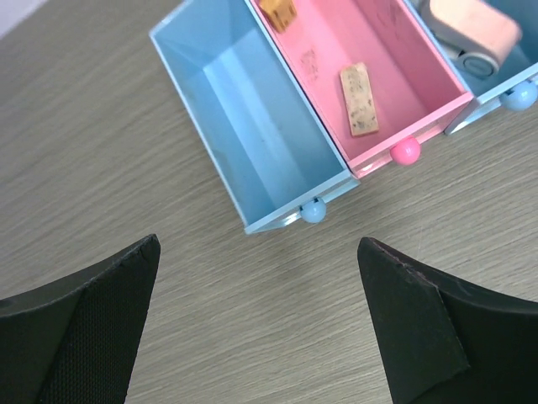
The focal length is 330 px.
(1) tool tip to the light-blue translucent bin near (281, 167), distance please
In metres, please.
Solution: ~0.139 m
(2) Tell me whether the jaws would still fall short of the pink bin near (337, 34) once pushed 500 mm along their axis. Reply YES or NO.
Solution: NO
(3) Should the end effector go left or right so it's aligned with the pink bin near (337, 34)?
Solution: right
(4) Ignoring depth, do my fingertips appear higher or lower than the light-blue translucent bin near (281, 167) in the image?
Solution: lower
